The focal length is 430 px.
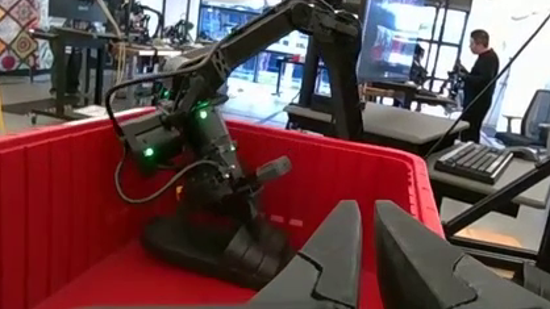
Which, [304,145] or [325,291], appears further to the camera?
[304,145]

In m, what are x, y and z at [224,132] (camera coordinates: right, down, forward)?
(-0.068, -0.031, 0.602)

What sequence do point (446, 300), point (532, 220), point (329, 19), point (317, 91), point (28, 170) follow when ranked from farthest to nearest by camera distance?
point (317, 91) → point (532, 220) → point (329, 19) → point (28, 170) → point (446, 300)

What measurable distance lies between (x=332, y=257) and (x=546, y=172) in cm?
79.8

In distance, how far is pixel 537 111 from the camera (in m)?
4.737

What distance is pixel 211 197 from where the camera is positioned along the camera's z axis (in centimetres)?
58.0

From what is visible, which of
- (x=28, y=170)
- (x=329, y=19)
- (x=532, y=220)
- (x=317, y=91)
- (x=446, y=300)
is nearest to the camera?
(x=446, y=300)

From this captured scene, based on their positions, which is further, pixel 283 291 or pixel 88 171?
pixel 88 171

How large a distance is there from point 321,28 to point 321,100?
768 millimetres

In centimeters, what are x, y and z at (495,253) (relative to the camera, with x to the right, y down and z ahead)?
(43.2, 19.4, 79.3)

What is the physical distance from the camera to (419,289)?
69 mm

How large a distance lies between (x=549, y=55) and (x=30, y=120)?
592.9cm

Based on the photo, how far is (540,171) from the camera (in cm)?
71.6

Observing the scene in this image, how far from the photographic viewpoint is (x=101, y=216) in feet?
1.899

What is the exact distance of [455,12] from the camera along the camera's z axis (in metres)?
5.412

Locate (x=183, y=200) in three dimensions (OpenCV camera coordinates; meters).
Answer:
(-0.128, 0.065, 0.630)

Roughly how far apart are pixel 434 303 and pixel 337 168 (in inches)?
21.95

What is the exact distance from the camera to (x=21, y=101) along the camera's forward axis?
5187mm

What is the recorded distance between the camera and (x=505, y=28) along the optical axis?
522.4 cm

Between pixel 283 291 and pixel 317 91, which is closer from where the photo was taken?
pixel 283 291

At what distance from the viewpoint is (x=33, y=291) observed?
485 mm

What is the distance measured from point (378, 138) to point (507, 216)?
1.326 feet

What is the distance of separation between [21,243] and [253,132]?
1.043 ft
